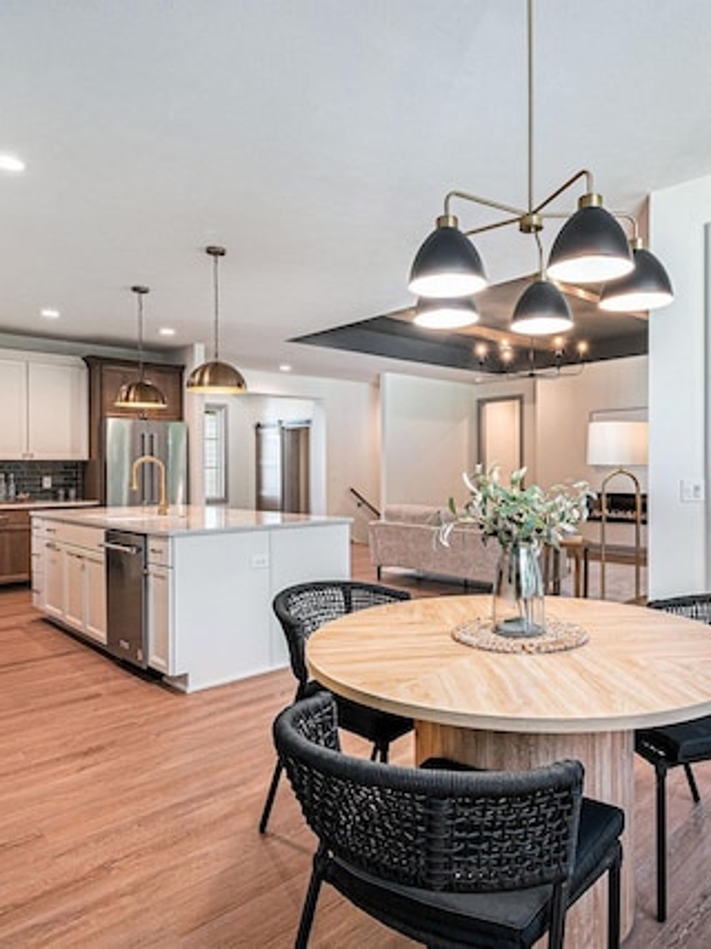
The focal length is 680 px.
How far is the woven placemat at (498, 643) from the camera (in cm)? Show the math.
Endpoints: (451, 635), (588, 639)
Real size ≈ 35.6 cm
Size in pixels = √((588 − 451)² + (639 − 635)²) = 137 px
Depth = focal length × real size / size in pixels = 680 × 35.6 / 137 = 176.7 cm
